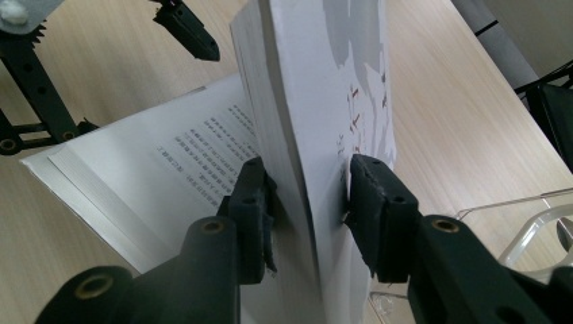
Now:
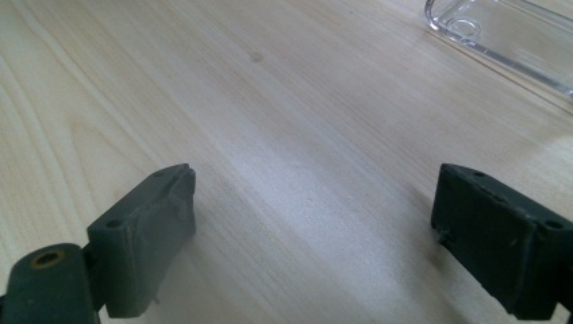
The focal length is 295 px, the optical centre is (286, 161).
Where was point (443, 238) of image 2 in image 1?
on the gripper
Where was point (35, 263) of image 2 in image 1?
on the gripper
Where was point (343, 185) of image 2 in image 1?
out of view
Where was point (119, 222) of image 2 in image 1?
on the gripper
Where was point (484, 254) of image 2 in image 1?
on the gripper
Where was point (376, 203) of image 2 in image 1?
out of view
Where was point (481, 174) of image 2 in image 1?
on the gripper
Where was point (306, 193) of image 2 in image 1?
out of view
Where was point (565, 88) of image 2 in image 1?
out of view
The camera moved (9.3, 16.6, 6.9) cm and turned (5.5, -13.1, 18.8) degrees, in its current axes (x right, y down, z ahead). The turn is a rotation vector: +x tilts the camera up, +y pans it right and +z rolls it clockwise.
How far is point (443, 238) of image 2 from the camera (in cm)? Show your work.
Same point in image 1: it moves with the camera, so can't triangulate
Estimated depth: about 9.1 cm
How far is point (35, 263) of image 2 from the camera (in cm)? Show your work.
Same point in image 1: it moves with the camera, so can't triangulate
Estimated depth: about 5.6 cm
